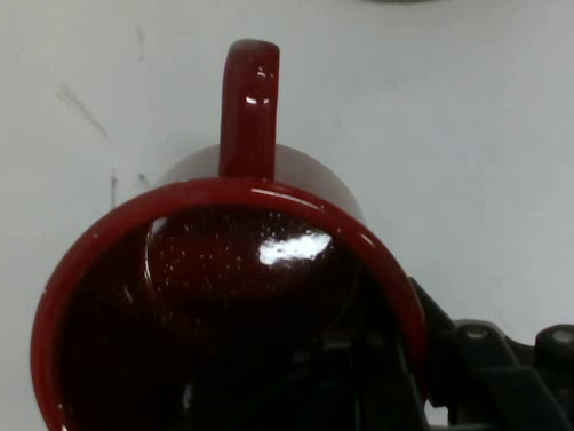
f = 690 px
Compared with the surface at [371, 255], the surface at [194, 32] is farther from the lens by 17.5 cm.
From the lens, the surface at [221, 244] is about 21.1 cm away.
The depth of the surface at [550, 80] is 30.5 cm.
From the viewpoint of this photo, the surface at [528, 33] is 30.7 cm away.
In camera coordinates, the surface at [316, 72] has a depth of 31.7 cm.
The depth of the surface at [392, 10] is 31.2 cm.
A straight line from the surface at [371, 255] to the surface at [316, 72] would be 18.0 cm long.
